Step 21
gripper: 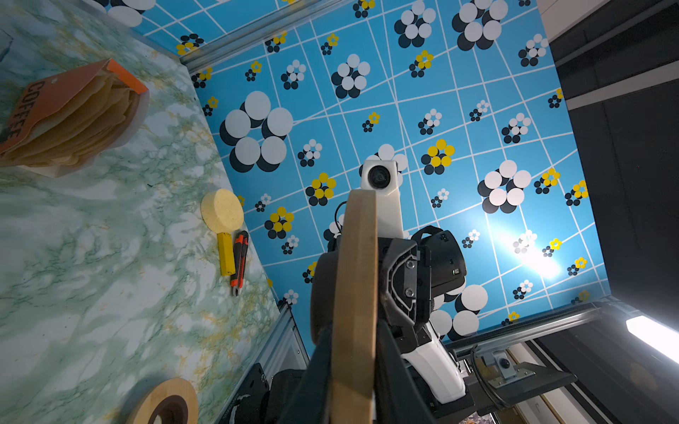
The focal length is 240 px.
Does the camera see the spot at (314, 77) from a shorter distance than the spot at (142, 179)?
no
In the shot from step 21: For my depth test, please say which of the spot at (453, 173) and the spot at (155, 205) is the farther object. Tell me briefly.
Looks like the spot at (453, 173).
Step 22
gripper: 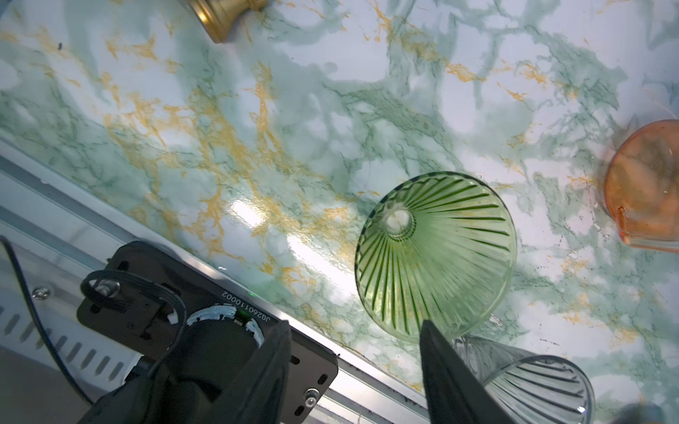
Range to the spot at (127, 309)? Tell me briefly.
Depth: 170 mm.
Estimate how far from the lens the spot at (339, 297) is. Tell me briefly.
Roughly 215 mm.
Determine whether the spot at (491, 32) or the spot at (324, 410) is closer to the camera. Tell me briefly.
the spot at (491, 32)
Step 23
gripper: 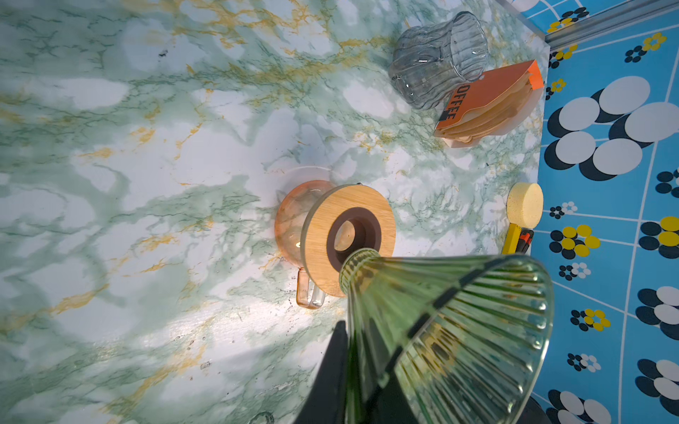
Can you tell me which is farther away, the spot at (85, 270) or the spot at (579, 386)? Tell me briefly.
It's the spot at (579, 386).
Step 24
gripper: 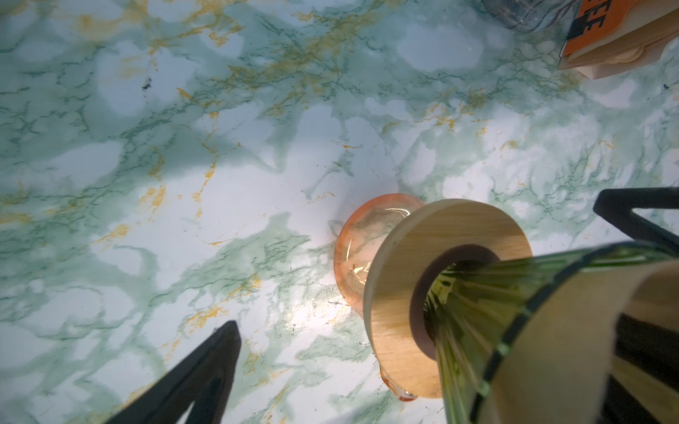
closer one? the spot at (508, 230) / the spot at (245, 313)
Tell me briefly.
the spot at (508, 230)
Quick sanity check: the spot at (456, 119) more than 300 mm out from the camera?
no
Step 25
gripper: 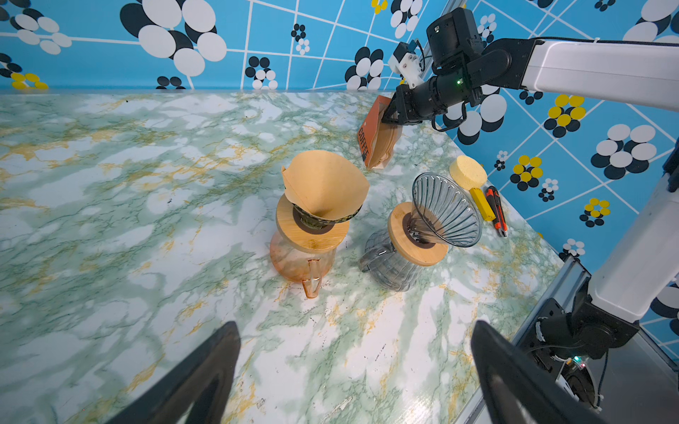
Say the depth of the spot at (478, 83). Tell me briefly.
Its depth is about 360 mm.
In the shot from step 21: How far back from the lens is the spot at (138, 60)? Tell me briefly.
The spot at (138, 60) sits about 493 mm away.
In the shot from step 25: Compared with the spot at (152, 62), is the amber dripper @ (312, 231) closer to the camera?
yes
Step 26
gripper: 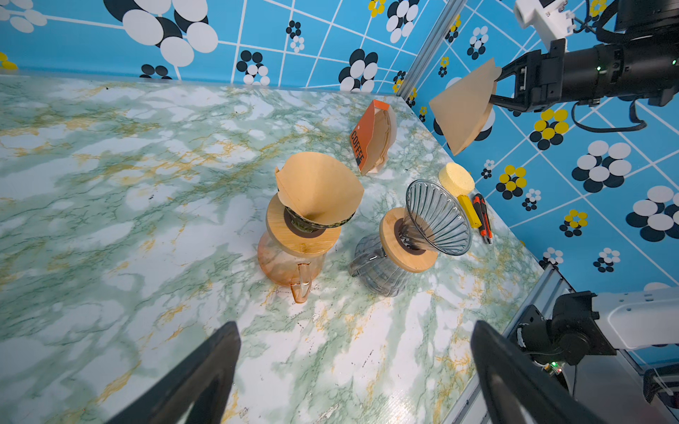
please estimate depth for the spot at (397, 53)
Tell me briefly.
It's 804 mm away.
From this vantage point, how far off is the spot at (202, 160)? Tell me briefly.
I'd say 413 mm.
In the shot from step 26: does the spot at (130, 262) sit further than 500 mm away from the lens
no
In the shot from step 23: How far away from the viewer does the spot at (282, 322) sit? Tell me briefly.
Depth: 295 mm.
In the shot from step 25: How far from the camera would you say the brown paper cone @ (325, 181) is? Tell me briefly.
Close to 316 mm.
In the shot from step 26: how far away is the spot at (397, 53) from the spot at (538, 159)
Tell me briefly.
Roughly 531 mm in a straight line.
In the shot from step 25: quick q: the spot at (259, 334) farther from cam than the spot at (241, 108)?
no
